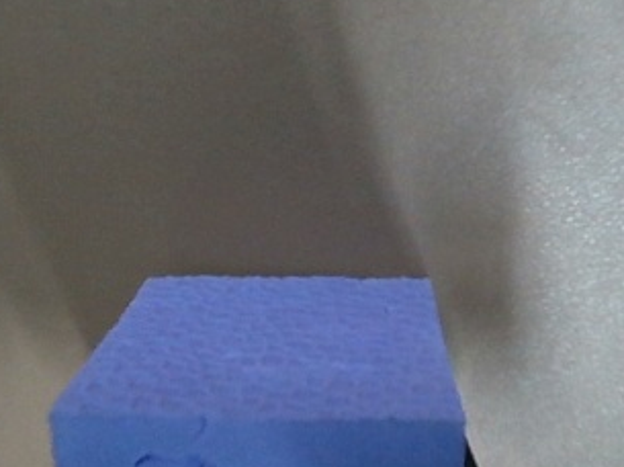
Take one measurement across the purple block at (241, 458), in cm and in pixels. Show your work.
Physical span ≈ 5.6 cm
Endpoints: (56, 458), (463, 458)
Span in pixels = 463 - 56 = 407 px
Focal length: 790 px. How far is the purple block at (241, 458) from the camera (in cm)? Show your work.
Distance from the camera = focal length × physical span / span in pixels = 790 × 5.6 / 407 = 10.9 cm
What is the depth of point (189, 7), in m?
0.157
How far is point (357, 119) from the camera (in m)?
0.158
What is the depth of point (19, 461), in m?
0.181
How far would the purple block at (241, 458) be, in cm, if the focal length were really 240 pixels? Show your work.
Distance from the camera = focal length × physical span / span in pixels = 240 × 5.6 / 407 = 3.3 cm
